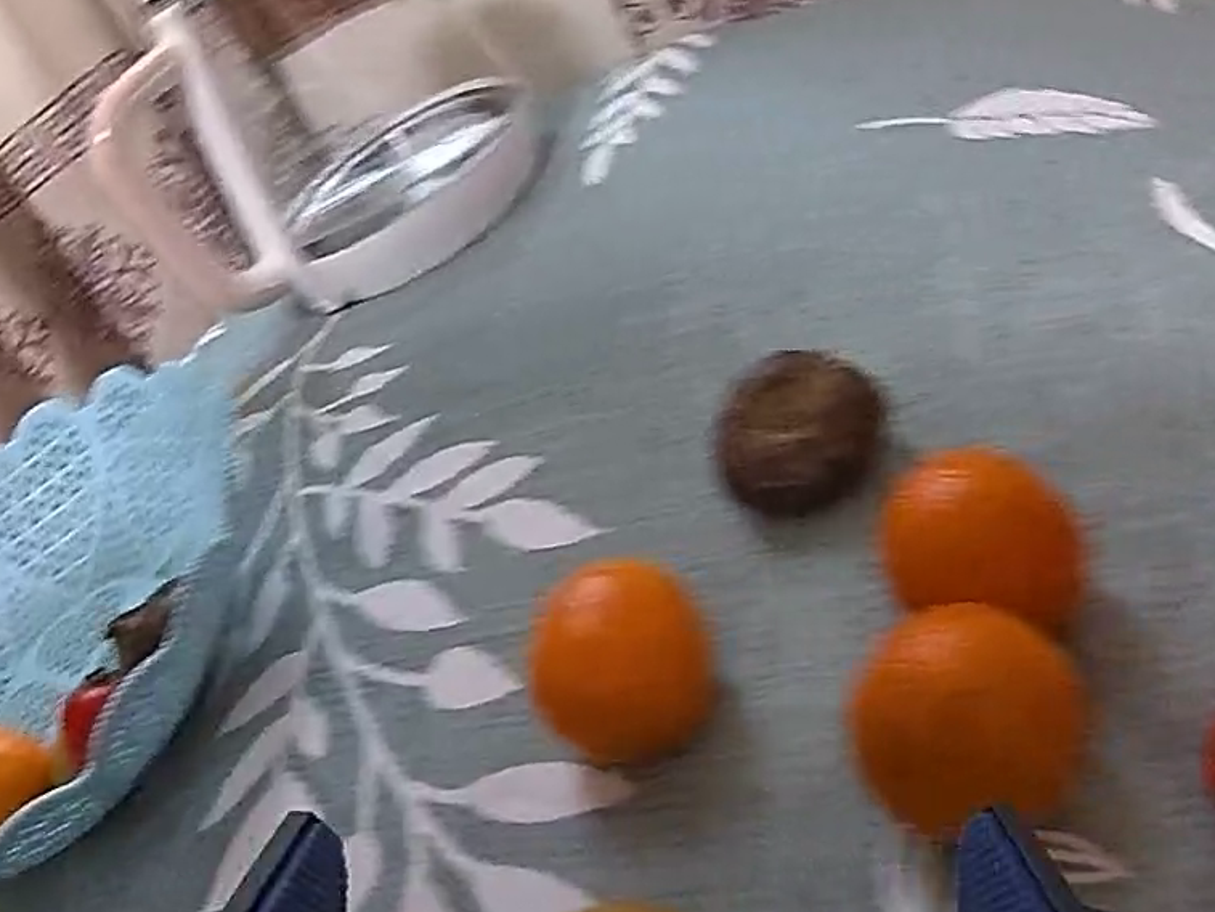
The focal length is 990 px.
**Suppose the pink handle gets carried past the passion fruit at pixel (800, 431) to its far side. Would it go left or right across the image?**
right

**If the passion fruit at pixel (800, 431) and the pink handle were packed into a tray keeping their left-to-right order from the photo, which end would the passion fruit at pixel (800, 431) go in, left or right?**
right

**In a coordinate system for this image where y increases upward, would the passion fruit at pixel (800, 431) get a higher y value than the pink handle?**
no

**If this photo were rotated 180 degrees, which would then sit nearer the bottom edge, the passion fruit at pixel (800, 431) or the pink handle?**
the pink handle

